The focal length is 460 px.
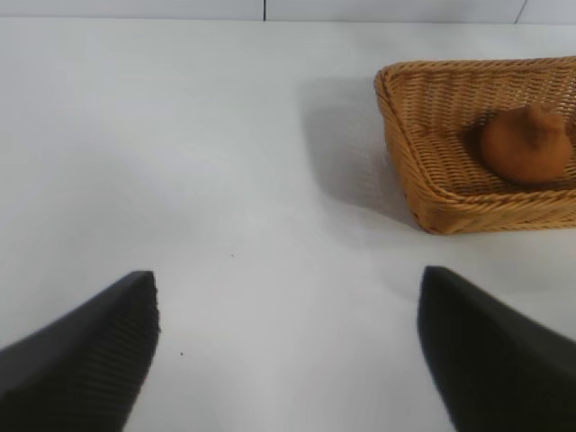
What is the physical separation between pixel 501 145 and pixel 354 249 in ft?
0.646

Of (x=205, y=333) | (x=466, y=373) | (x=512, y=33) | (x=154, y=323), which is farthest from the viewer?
(x=512, y=33)

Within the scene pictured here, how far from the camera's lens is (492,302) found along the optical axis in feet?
0.321

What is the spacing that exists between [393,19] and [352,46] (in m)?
0.099

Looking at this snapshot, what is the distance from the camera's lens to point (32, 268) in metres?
0.401

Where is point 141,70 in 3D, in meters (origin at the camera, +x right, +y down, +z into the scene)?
(-0.188, -0.165, 0.579)

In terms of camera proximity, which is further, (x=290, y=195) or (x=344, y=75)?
(x=344, y=75)

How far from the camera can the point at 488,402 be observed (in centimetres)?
8.8

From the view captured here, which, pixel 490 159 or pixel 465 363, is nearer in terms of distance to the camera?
pixel 465 363

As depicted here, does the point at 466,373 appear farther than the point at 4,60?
No

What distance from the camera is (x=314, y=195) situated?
0.476m

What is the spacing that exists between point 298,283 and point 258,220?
0.077 m

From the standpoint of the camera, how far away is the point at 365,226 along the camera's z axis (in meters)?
0.457

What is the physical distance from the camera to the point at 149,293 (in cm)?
11.7

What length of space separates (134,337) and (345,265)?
332 mm

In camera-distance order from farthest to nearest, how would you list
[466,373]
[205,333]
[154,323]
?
1. [205,333]
2. [154,323]
3. [466,373]

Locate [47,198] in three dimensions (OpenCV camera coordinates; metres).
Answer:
(-0.236, -0.005, 0.449)

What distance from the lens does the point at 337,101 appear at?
57.3cm

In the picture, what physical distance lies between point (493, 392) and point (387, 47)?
63.1 cm

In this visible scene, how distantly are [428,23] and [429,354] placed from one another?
0.682 metres

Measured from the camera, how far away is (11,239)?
41.7 cm

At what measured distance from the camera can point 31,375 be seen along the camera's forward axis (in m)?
0.070

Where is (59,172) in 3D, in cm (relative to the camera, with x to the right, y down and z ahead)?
(-23.5, -3.1, 47.0)
